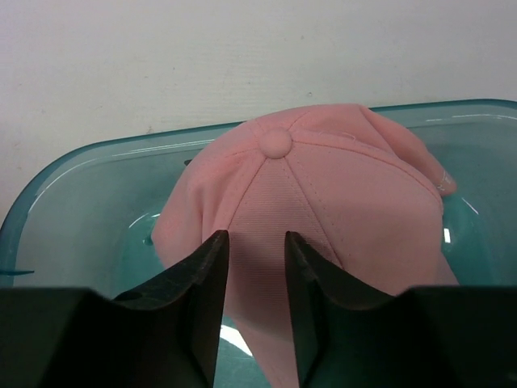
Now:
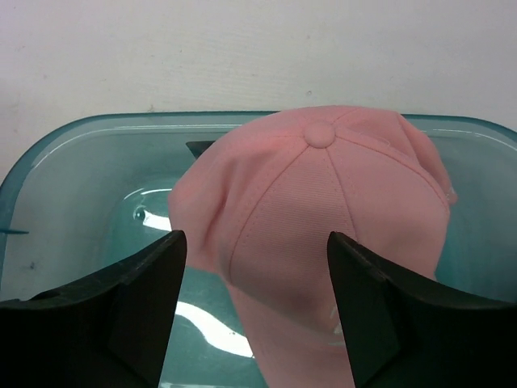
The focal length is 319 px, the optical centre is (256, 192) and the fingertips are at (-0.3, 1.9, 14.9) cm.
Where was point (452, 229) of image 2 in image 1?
[481, 220]
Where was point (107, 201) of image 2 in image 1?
[114, 229]
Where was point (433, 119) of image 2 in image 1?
[444, 105]
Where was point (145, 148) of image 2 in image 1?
[148, 171]
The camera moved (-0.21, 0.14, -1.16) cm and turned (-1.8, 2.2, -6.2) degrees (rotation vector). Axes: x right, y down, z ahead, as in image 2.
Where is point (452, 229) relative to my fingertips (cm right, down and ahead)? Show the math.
In image 1: (481, 220)
Lens distortion: small
Without the rotation = (481, 220) rotated by (1.8, -2.2, 6.2) degrees = (459, 232)
Disparity in x = 459 − 452 = 7 px, too small to triangulate
Depth ≈ 25.8 cm
Right of the camera = (x − centre x) × depth / focal length = (452 − 256) × 25.8 / 319 = 15.9 cm
Down from the camera = (y − centre y) × depth / focal length = (229 − 192) × 25.8 / 319 = 3.0 cm
From the fingertips = (right, down, depth) − fingertips = (15.9, 3.0, 25.8) − (-0.3, 1.9, 14.9) = (16.2, 1.1, 10.9) cm
Between the fingers? no
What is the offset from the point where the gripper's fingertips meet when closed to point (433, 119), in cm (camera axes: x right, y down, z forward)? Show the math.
In image 1: (444, 105)
Lens distortion: small
Without the rotation = (444, 105) rotated by (1.8, -2.2, 6.2) degrees = (438, 116)
Disparity in x = 438 − 433 = 5 px, too small to triangulate
Depth ≈ 19.4 cm
Right of the camera = (x − centre x) × depth / focal length = (433 − 256) × 19.4 / 319 = 10.8 cm
Down from the camera = (y − centre y) × depth / focal length = (119 − 192) × 19.4 / 319 = -4.4 cm
From the fingertips = (right, down, depth) − fingertips = (10.8, -4.4, 19.4) − (-0.3, 1.9, 14.9) = (11.1, -6.3, 4.5) cm
Between the fingers? no
